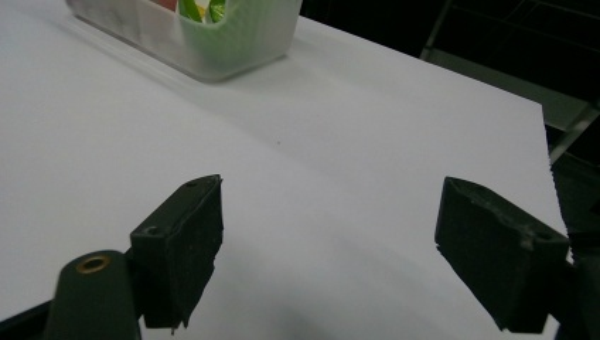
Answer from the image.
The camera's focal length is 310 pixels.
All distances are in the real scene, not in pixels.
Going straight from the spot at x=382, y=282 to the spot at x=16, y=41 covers 35.3 cm.
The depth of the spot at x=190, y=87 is 26.0 cm.
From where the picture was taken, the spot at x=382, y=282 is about 14.9 cm away.
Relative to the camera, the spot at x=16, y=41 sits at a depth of 26.8 cm.
